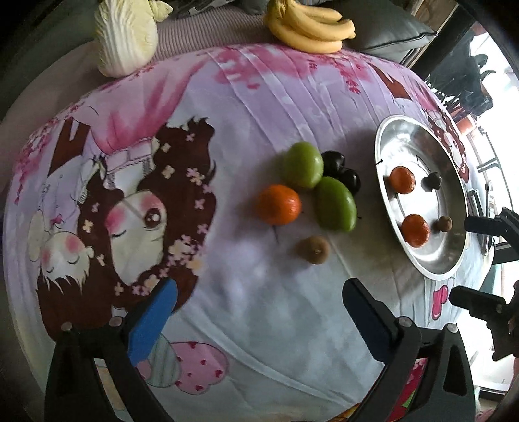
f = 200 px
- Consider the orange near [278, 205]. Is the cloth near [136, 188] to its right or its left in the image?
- Left
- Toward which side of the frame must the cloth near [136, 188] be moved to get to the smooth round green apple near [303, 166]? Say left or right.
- Right
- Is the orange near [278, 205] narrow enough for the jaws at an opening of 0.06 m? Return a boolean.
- True
